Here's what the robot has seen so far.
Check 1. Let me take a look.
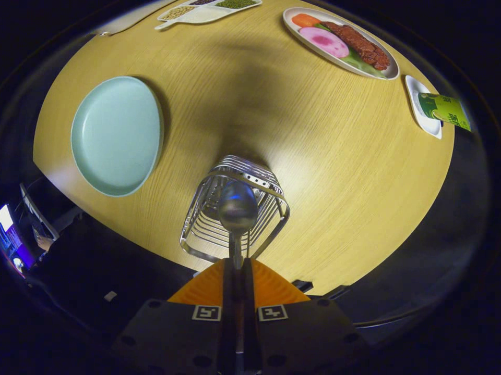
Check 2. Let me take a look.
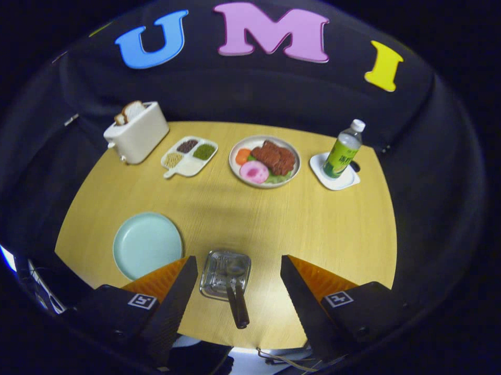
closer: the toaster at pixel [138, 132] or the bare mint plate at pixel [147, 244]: bare mint plate
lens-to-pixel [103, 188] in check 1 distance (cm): 21.3
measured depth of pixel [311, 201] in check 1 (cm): 23.2
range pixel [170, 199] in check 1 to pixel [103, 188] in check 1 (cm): 13.5
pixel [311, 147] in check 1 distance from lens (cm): 20.3
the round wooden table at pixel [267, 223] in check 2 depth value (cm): 38.0
